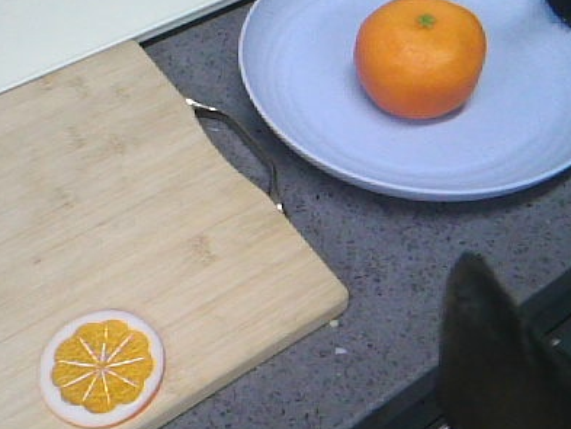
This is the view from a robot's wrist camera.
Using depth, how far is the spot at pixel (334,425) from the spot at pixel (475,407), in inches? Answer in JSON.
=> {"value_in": 10}
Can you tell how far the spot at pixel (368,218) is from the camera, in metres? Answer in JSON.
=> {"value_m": 0.40}
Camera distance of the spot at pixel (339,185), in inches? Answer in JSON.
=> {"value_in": 16}
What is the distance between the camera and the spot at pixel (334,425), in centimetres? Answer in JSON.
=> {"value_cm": 33}
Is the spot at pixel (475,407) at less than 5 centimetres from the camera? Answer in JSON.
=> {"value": false}
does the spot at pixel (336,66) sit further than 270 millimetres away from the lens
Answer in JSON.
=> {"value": true}
